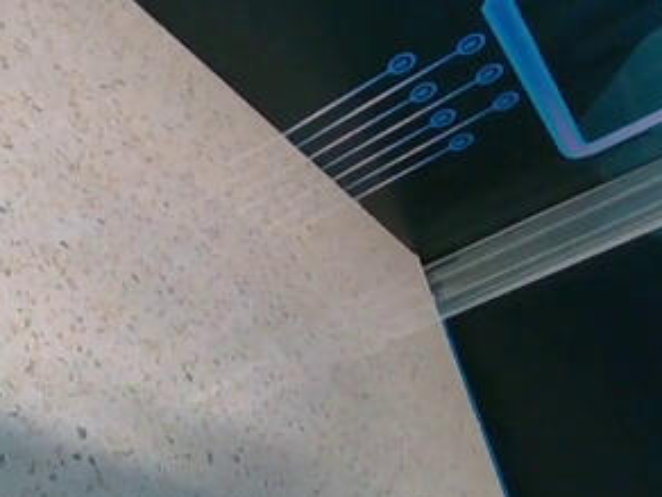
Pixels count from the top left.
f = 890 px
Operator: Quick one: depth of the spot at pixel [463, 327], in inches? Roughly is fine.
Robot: approximately 32 in
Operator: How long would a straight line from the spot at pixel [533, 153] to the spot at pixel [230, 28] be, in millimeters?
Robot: approximately 291 mm
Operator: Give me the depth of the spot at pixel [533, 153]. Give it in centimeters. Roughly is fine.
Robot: approximately 70 cm
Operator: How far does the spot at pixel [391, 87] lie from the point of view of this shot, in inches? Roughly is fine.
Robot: approximately 23 in
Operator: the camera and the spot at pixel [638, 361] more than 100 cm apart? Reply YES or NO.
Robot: NO
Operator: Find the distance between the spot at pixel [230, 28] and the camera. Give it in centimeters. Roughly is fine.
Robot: approximately 49 cm
